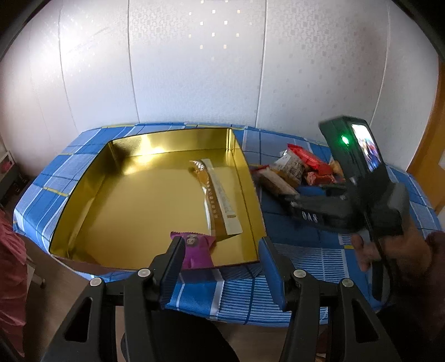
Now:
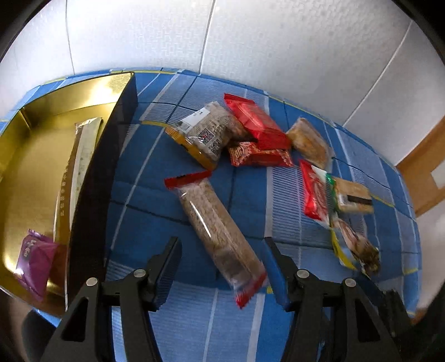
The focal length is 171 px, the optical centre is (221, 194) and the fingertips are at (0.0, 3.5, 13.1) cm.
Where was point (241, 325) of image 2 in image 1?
[338, 267]
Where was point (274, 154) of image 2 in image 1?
[326, 177]
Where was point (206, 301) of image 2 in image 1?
[317, 255]
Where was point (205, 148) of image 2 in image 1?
[293, 177]
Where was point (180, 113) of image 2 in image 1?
[265, 158]
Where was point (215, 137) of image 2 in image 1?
[298, 170]
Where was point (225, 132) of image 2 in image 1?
[301, 167]
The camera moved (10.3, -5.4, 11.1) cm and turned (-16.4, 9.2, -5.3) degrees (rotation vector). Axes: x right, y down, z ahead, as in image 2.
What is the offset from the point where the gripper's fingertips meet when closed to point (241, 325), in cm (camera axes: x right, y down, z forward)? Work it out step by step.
Same point in image 1: (338, 267)
Lens distortion: large, but it mostly cancels out here
Corrected for the turn = (338, 267) rotated by (16.4, -9.2, 5.3) degrees = (291, 218)
Disparity in y = 218 - 325 = -107 px
Pixels from centre = 218 - 194 = 24 px
Depth = (focal length * move down - pixels from centre * move ahead) / disparity = (171 * (-5.4) - 24 * 11.1) / (-107) = (-923.4 - 266.4) / (-107) = -1189.8 / (-107) = 11.1 cm
Right of the camera ~ 1.7 cm
Down from the camera ~ 10.9 cm
Offset = (right, down, depth) - fingertips = (1.7, 10.9, 11.1) - (0.0, 3.5, 13.1) = (1.7, 7.4, -2.0) cm
Between the fingers? no
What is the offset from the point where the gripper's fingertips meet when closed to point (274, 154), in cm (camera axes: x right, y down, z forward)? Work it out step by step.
Same point in image 1: (326, 177)
Lens distortion: too large to triangulate
Depth by eye ~ 18.3 cm
Right of the camera ~ 6.0 cm
Down from the camera ~ -4.5 cm
Offset = (right, down, depth) - fingertips = (6.0, -4.5, 18.3) - (0.0, 3.5, 13.1) = (6.0, -8.0, 5.2) cm
Between the fingers? no
